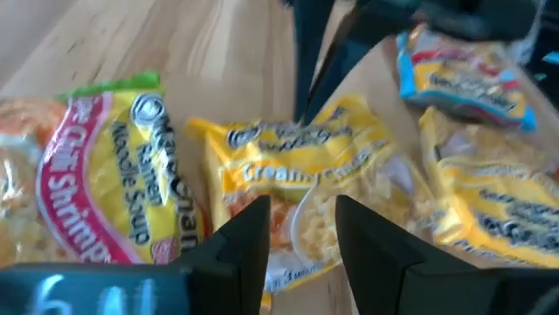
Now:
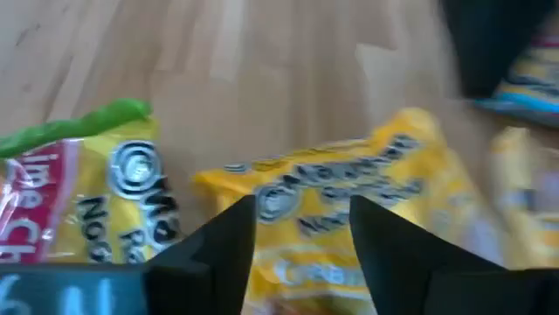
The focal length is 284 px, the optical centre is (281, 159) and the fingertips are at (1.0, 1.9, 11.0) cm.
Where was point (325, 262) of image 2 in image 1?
[275, 167]
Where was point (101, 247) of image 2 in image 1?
[124, 152]
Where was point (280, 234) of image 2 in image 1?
[244, 152]
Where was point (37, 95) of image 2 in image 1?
[81, 81]
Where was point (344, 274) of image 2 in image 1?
[287, 173]
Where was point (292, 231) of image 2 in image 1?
[252, 149]
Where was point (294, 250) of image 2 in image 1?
[254, 160]
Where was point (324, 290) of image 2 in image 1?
[273, 183]
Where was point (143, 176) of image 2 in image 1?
[153, 112]
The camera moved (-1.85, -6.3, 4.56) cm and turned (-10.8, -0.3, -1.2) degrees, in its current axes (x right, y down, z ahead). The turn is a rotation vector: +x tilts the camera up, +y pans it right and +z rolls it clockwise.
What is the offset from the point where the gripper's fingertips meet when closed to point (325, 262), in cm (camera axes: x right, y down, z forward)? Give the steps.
Same point in image 1: (275, 167)
Lens distortion: small
Corrected for the turn = (275, 167) rotated by (10.8, 0.3, 1.2) degrees = (277, 113)
Disparity in y = 113 − 262 = -149 px
Pixels from centre = 113 − 159 = -46 px
Depth = (focal length × move down − pixels from centre × move ahead) ÷ disparity = (284 × (-6.3) − (-46) × 4.56) ÷ (-149) = (-1789.2 − (-209.76)) ÷ (-149) = -1579.44 ÷ (-149) = 10.6 cm
Right of the camera = (x − centre x) × depth ÷ focal length = (325 − 281) × 10.6 ÷ 284 = 1.6 cm
Down from the camera = (y − centre y) × depth ÷ focal length = (262 − 159) × 10.6 ÷ 284 = 3.8 cm
From the fingertips = (right, down, depth) − fingertips = (1.6, 3.8, 10.6) − (1.0, 1.9, 11.0) = (0.6, 1.9, -0.4) cm
Between the fingers? maybe
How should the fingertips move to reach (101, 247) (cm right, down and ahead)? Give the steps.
Same point in image 1: (124, 152)
Lens distortion: small
Corrected for the turn = (124, 152) rotated by (10.8, 0.3, 1.2) degrees = (123, 94)
Disparity in y = 94 − 247 = -153 px
Pixels from centre = 94 − 159 = -65 px
Depth = (focal length × move down − pixels from centre × move ahead) ÷ disparity = (284 × (-6.3) − (-65) × 4.56) ÷ (-153) = (-1789.2 − (-296.4)) ÷ (-153) = -1492.8 ÷ (-153) = 9.8 cm
Right of the camera = (x − centre x) × depth ÷ focal length = (101 − 281) × 9.8 ÷ 284 = -6.2 cm
Down from the camera = (y − centre y) × depth ÷ focal length = (247 − 159) × 9.8 ÷ 284 = 3.0 cm
From the fingertips = (right, down, depth) − fingertips = (-6.2, 3.0, 9.8) − (1.0, 1.9, 11.0) = (-7.2, 1.1, -1.2) cm
Between the fingers? no
